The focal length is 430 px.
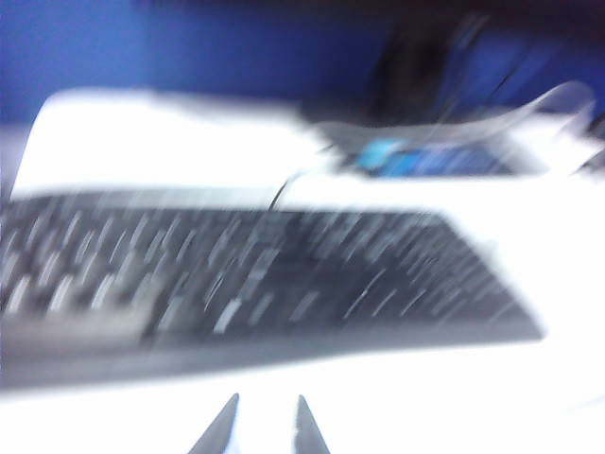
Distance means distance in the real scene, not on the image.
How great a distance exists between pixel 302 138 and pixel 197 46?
164 mm

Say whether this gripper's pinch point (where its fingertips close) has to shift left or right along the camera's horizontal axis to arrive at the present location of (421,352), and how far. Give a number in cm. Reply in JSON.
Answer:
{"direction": "right", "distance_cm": 7.0}

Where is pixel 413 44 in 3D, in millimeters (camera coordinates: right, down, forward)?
(113, -202, 476)

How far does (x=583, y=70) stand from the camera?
711mm

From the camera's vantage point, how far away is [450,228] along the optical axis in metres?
0.320

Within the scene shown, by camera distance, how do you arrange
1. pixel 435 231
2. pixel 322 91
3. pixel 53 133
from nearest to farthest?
pixel 435 231
pixel 53 133
pixel 322 91

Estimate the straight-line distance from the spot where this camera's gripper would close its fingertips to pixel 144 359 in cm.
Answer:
12.0

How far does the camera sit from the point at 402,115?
526 millimetres

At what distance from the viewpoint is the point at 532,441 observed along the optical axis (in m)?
0.210

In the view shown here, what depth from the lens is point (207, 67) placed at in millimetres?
497

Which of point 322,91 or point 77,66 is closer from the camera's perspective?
point 77,66

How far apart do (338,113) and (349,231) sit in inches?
10.21

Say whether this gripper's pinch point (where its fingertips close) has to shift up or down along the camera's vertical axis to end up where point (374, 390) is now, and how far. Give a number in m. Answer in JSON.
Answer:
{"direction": "down", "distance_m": 0.043}

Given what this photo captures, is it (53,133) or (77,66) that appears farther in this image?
(77,66)

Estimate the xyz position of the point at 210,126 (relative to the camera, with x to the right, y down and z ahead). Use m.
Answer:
(-0.101, -0.102, 0.432)

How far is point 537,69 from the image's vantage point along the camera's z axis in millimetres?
681

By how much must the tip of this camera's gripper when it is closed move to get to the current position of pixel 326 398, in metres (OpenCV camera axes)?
(0.017, 0.044, 0.112)

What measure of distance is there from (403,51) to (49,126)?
0.362m

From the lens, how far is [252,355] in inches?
8.17

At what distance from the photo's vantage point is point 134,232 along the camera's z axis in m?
0.253

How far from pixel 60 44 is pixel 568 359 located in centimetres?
51.7

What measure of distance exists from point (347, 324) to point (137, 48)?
39.5cm

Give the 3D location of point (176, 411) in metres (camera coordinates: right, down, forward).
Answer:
(-0.059, 0.081, 0.189)

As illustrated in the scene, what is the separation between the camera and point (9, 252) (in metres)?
0.223

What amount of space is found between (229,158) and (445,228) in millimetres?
196

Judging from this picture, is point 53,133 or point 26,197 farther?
point 53,133

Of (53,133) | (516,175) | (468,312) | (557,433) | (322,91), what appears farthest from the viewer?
(322,91)
